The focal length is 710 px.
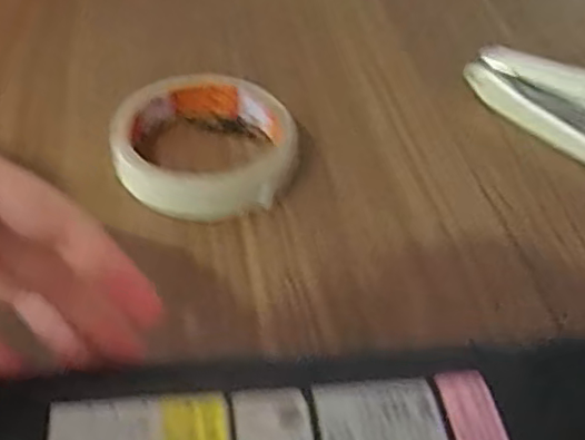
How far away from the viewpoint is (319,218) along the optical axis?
33.9 centimetres

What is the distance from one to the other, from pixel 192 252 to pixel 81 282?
3.51 inches

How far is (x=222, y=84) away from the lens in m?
0.379

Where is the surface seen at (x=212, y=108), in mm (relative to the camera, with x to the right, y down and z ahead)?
(-43, -60, 386)

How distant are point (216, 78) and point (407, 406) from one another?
0.705 feet

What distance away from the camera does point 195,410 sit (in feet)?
0.729

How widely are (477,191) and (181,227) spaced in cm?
14.8

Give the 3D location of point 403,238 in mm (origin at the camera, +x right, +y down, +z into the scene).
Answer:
(51, 9, 332)

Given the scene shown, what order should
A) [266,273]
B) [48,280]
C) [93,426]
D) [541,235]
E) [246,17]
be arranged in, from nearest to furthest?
[93,426] → [48,280] → [266,273] → [541,235] → [246,17]

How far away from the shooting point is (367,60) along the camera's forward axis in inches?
17.71

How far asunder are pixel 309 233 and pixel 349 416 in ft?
0.398

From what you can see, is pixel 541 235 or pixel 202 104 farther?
pixel 202 104

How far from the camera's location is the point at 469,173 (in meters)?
0.367

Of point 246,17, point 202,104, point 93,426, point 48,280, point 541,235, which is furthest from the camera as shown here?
point 246,17

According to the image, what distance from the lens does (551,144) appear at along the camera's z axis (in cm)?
39.4

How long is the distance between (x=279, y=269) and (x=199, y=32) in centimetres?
26.4

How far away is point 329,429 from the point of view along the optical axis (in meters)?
0.220

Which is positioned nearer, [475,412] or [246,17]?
[475,412]

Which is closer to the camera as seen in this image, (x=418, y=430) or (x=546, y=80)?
(x=418, y=430)

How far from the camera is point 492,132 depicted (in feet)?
1.328

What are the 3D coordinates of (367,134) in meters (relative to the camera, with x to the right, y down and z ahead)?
(0.041, -0.047, 0.396)

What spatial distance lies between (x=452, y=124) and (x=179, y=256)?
178mm

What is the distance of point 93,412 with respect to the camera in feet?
0.716
